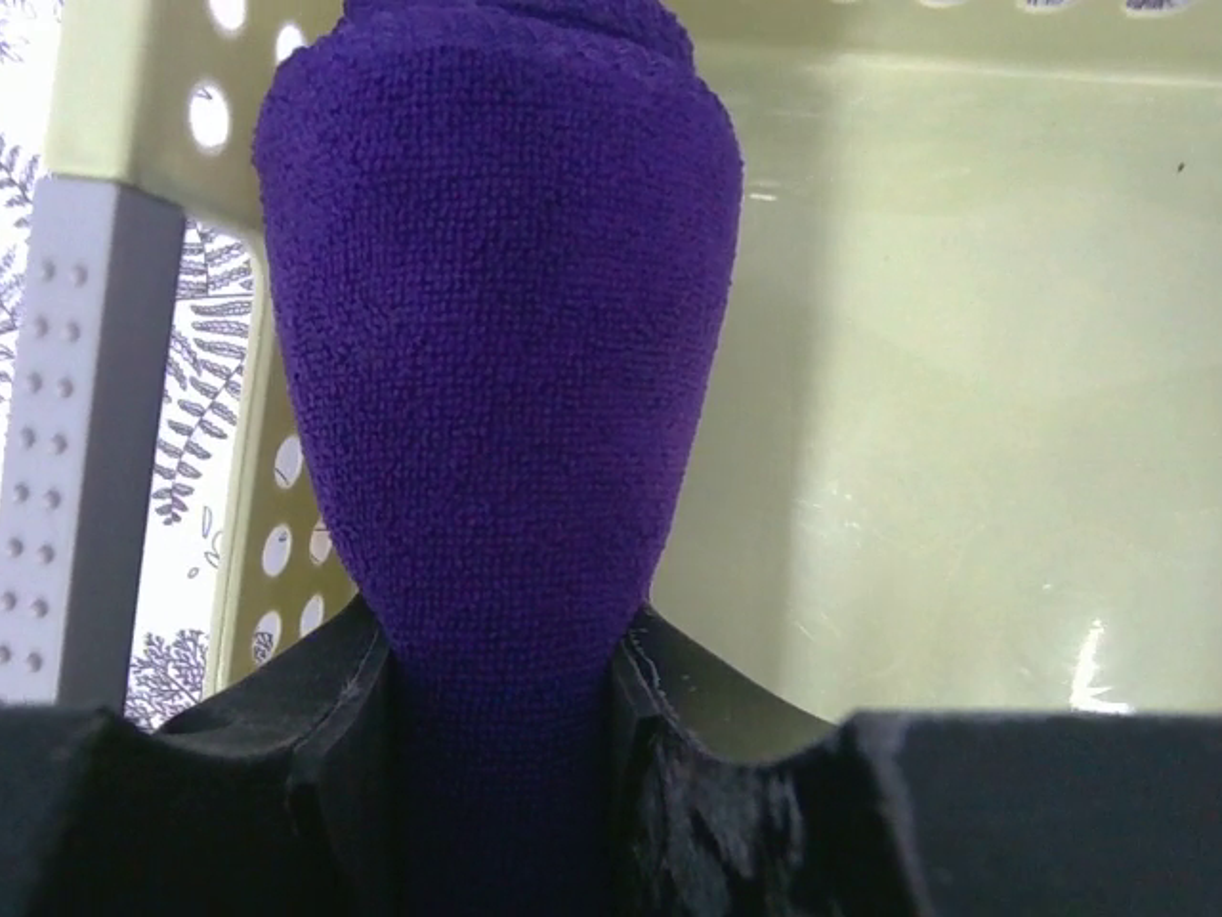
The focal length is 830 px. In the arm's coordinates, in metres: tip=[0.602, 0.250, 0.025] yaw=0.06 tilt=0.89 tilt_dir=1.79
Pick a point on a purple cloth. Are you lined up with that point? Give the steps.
Purple cloth: pixel (497, 153)
Spot straight below the gripper: (520, 555)
Offset right in the picture ≈ 0.013 m (measured parallel to the ground, though from here the point appears left of the landing spot)
Offset up in the picture ≈ 0.050 m
Picture right, in the arm's axes = (cos(yaw), sin(yaw)) = (cos(0.06), sin(0.06)) = (0.998, 0.060)
Picture up, in the arm's axes = (-sin(yaw), cos(yaw)) = (-0.060, 0.998)
Move = offset right × picture right + offset up × picture up = 0.013 × (0.998, 0.060) + 0.050 × (-0.060, 0.998) = (0.010, 0.051) m
Target = tip + move = (0.602, 0.250) + (0.010, 0.051) = (0.612, 0.301) m
Distance to move = √(0.010² + 0.051²) = 0.052 m
Lined up (within 0.02 m)? 0.052 ≥ 0.02, so no
